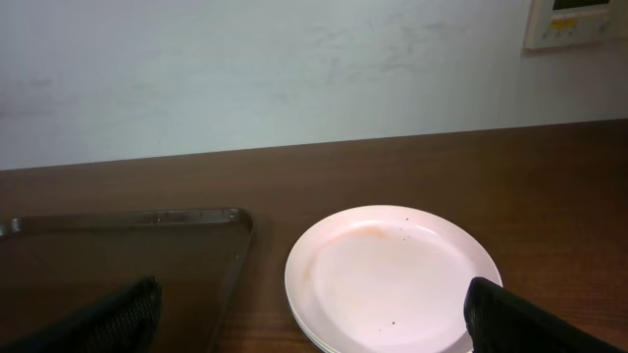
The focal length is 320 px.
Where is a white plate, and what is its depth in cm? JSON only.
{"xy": [385, 261], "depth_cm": 32.6}
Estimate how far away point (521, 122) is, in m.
0.578
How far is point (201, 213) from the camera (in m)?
0.438
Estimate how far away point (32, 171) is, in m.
0.674
